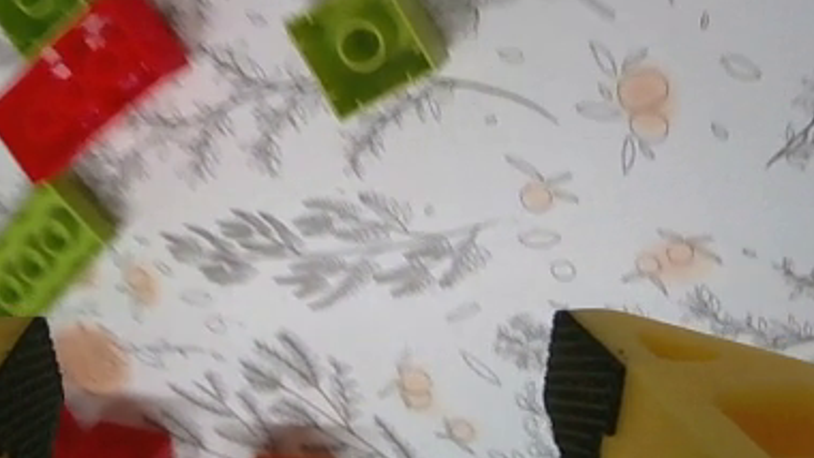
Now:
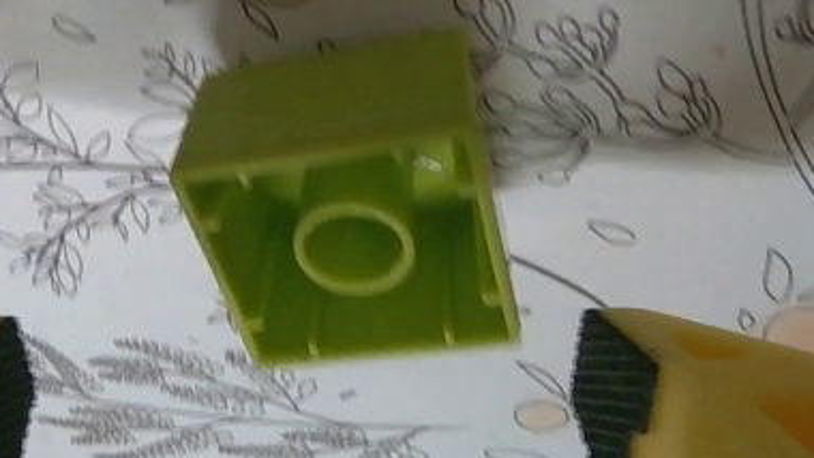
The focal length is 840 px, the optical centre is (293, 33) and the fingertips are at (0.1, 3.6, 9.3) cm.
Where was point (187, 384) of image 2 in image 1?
[346, 227]
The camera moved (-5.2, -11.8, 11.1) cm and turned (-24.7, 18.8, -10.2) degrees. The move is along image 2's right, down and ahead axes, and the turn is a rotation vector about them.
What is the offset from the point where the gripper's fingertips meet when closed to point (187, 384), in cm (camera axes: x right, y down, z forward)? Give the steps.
In image 1: (346, 227)
Lens distortion: small
Without the rotation = (346, 227) rotated by (24.7, -18.8, 10.2) degrees = (59, -161)
Shift in y = -161 - 384 = -545 px
Pixels from centre = -161 - 33 = -194 px
Depth = (focal length * move down - pixels from centre * move ahead) / shift = (840 * (-11.8) - (-194) * 11.1) / (-545) = (-9912 - (-2153.4)) / (-545) = -7758.6 / (-545) = 14.2 cm
Right of the camera = (x - centre x) * depth / focal length = (187 - 293) * 14.2 / 840 = -1.8 cm
Down from the camera = (y - centre y) * depth / focal length = (384 - 33) * 14.2 / 840 = 5.9 cm
Offset = (right, down, depth) - fingertips = (-1.8, 5.9, 14.2) - (0.1, 3.6, 9.3) = (-1.9, 2.3, 4.9) cm
Is that point where the fingertips would close? no
